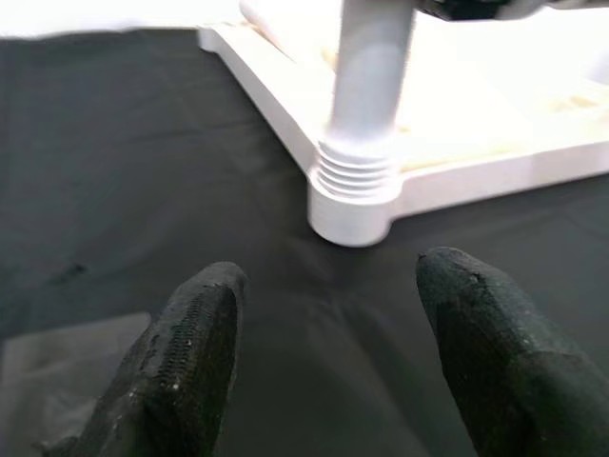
<question>Say the depth of point (349,378). No need to be exact.</question>
<answer>7 inches</answer>
<question>Find the depth of point (144,56). No need to be exact.</question>
<answer>18 inches</answer>
<question>Which is nearer to the camera, would you say: point (453,368) or point (365,241)?</question>
<answer>point (453,368)</answer>
